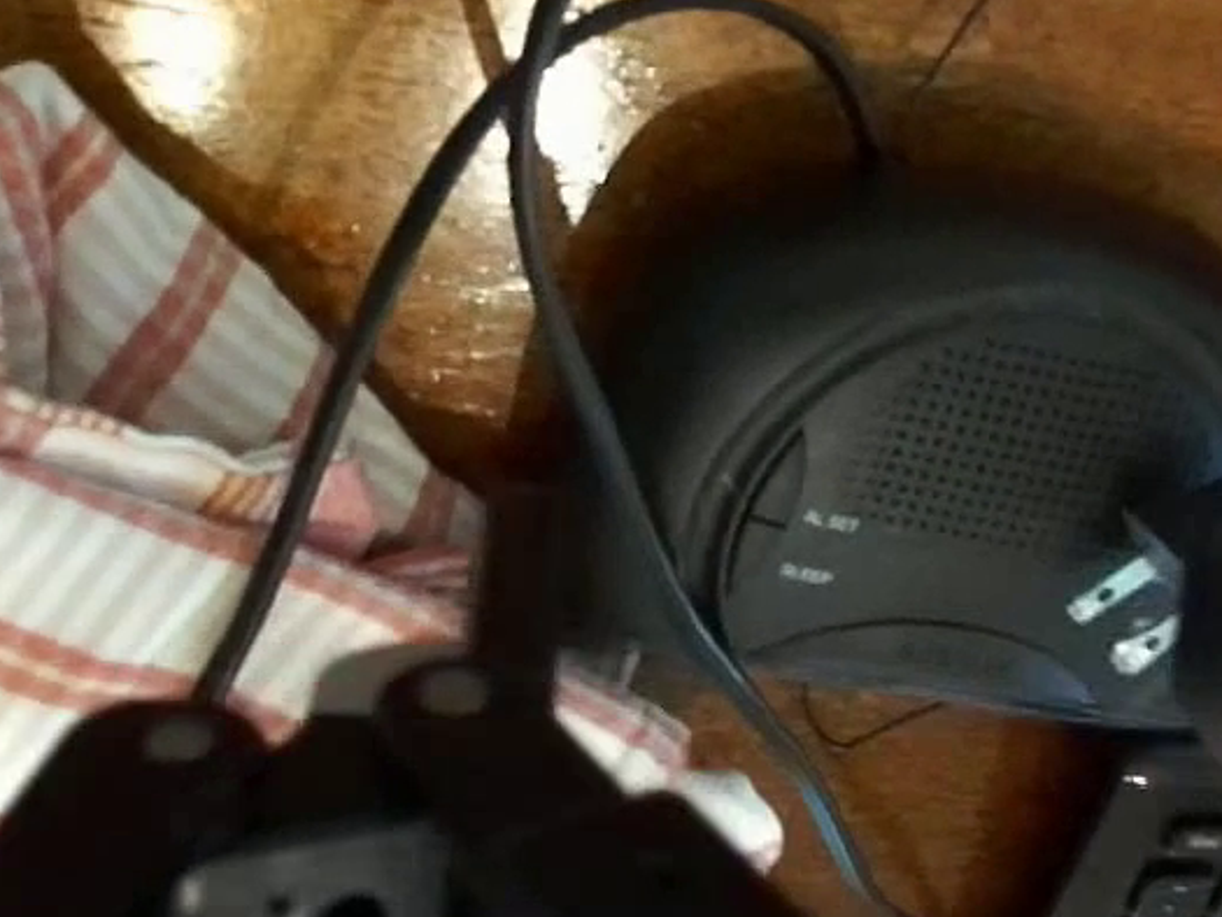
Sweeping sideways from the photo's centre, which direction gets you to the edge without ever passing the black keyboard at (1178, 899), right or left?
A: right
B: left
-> B
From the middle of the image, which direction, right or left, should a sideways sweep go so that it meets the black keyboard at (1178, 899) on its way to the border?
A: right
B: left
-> A
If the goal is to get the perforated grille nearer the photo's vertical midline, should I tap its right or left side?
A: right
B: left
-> A
